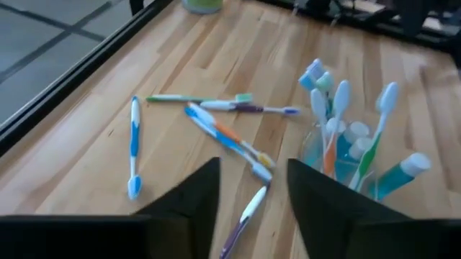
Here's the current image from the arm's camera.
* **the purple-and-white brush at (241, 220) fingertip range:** 220mm
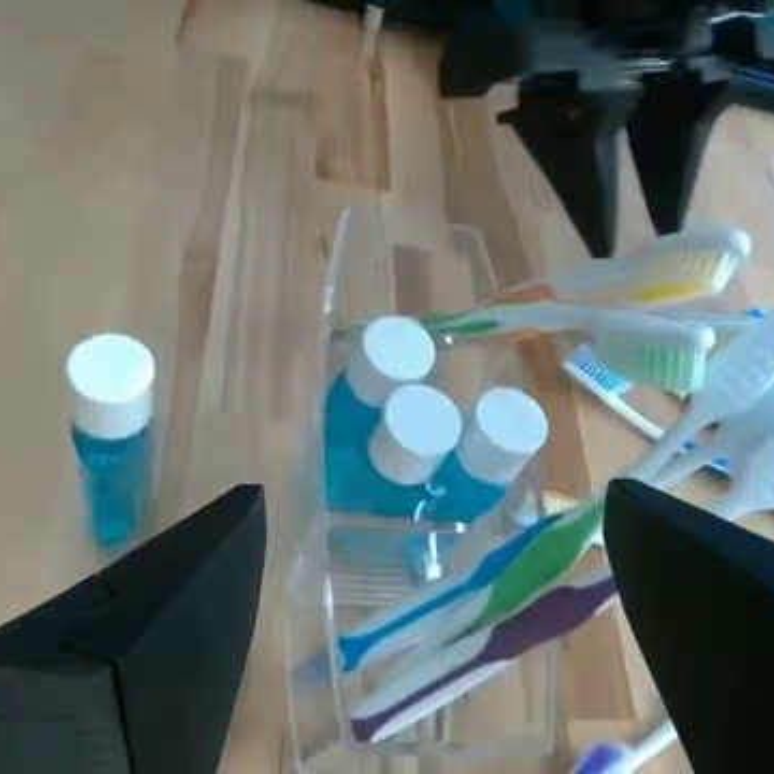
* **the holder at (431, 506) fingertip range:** 92mm
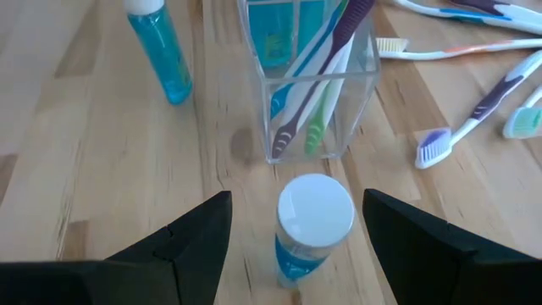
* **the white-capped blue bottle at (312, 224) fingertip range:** 34mm
